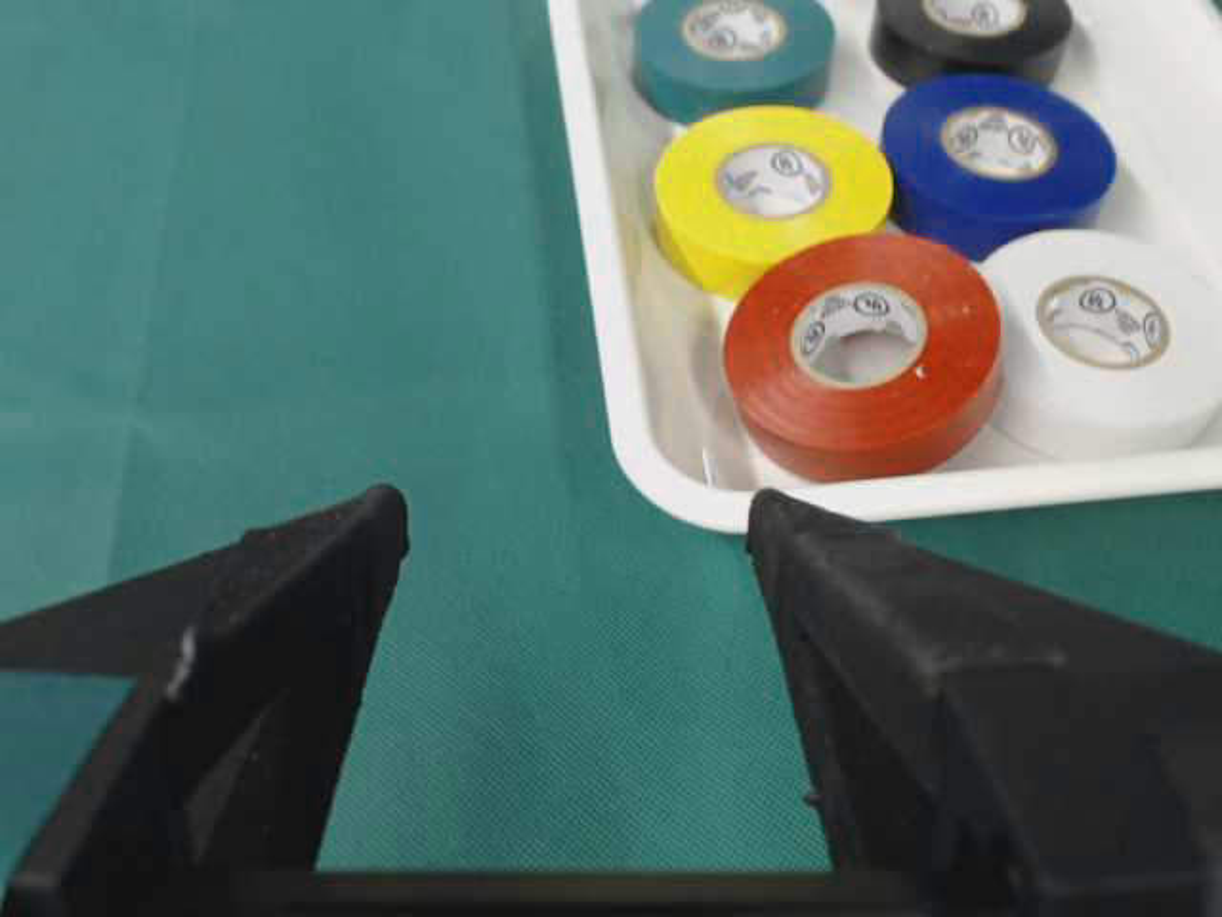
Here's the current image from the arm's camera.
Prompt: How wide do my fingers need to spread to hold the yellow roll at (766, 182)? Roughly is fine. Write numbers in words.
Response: Seventy-six millimetres

